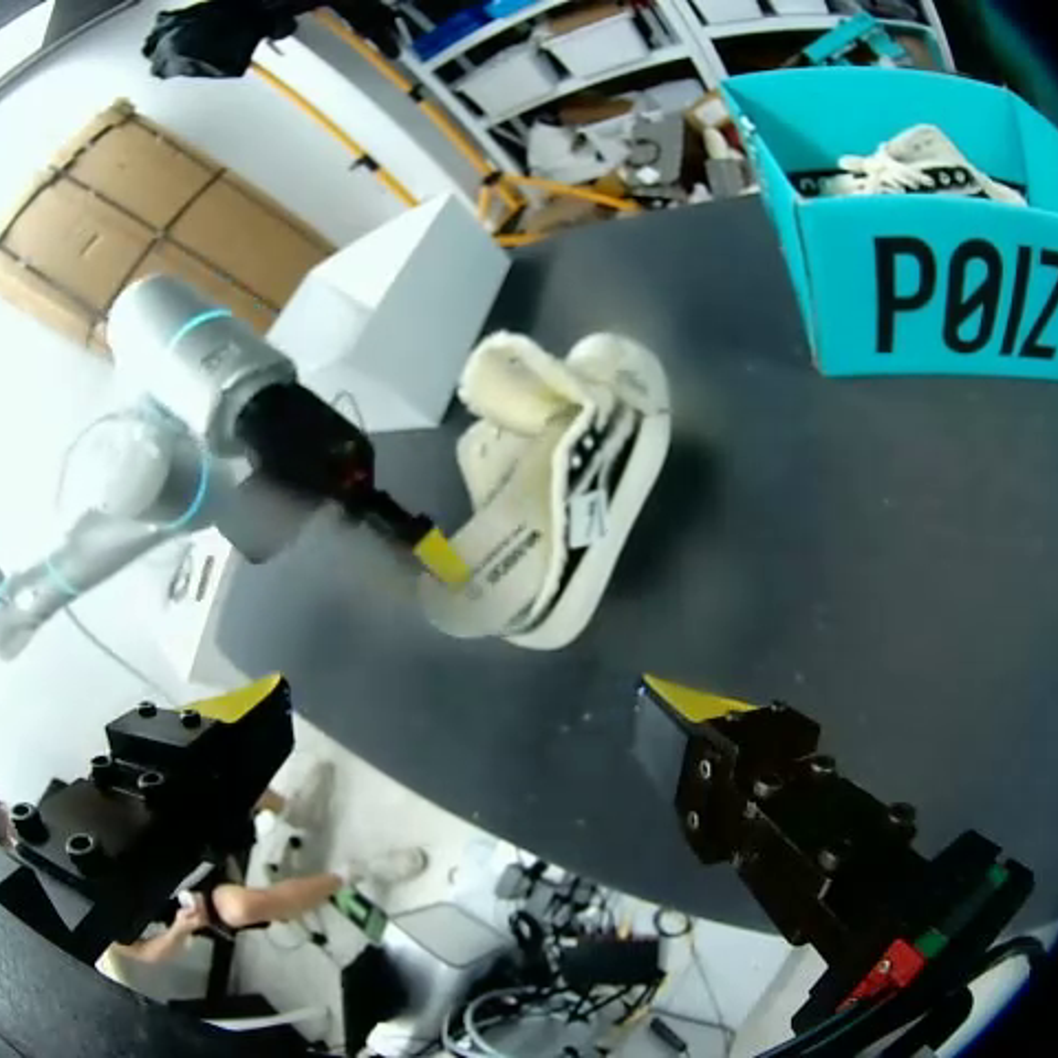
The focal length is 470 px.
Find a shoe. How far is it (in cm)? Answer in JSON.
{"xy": [556, 497], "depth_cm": 27.0}
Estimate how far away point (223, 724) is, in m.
0.077
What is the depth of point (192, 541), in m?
1.365
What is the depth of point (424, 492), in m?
0.496
